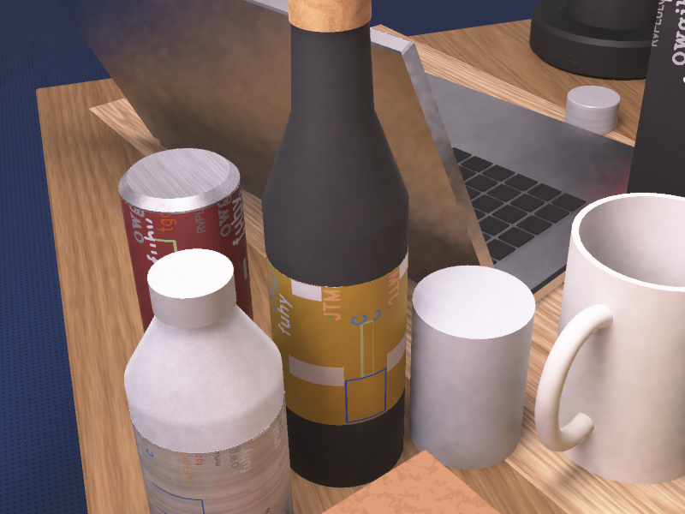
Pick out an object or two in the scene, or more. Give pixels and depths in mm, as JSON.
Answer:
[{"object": "cylinder", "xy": [592, 109], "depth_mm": 710}, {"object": "bottle", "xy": [337, 255], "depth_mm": 366}]

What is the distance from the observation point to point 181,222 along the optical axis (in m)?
0.40

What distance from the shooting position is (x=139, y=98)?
2.187ft

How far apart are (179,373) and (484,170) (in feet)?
1.23

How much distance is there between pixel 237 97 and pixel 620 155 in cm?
29.1

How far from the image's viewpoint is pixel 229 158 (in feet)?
2.07

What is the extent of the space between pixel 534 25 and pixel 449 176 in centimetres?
45.8

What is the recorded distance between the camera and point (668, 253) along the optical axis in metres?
0.45

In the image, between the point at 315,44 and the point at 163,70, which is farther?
the point at 163,70

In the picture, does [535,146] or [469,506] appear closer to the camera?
[469,506]

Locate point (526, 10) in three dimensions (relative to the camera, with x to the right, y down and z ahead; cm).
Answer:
(51.8, -69.4, 267.3)

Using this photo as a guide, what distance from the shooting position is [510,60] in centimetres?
84.7

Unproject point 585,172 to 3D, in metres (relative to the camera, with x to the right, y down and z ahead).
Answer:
(0.167, -0.058, 0.652)

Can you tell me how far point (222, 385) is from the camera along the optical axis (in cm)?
33.4

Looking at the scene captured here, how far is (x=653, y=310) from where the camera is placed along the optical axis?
0.38 m

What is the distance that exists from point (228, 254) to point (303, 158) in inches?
3.13

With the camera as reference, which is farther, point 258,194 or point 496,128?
point 496,128

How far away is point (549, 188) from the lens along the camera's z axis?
0.63m
